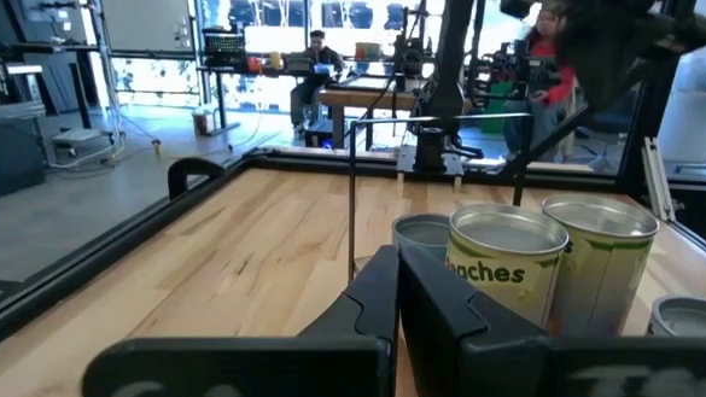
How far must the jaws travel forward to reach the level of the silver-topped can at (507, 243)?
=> Approximately 4.5 inches.
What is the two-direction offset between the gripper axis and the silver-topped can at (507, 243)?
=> 3.1 inches right; 2.1 inches down.
